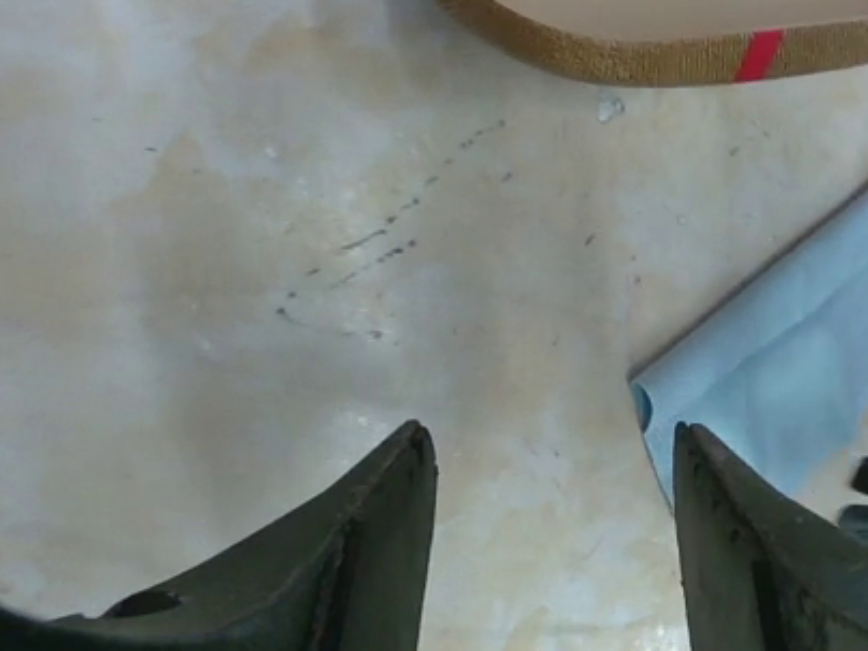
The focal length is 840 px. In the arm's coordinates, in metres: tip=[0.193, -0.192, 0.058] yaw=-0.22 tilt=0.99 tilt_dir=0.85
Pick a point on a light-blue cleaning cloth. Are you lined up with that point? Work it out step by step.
Light-blue cleaning cloth: pixel (785, 368)
Spot straight below the gripper: (428, 415)
Offset right in the image: about 0.125 m
Offset up in the image: about 0.004 m
Image right, in the arm's axes = (cos(yaw), sin(yaw)) = (cos(-0.22), sin(-0.22)) = (0.976, -0.218)
Image up, in the arm's axes = (-sin(yaw), cos(yaw)) = (0.218, 0.976)
Move = offset right * image right + offset up * image up = 0.125 * (0.976, -0.218) + 0.004 * (0.218, 0.976) = (0.123, -0.023) m
New position = tip + move = (0.193, -0.192) + (0.123, -0.023) = (0.316, -0.215) m
Distance to move = sqrt(0.123^2 + (-0.023)^2) = 0.125 m
Lined up (within 0.02 m)? 0.125 >= 0.02, so no
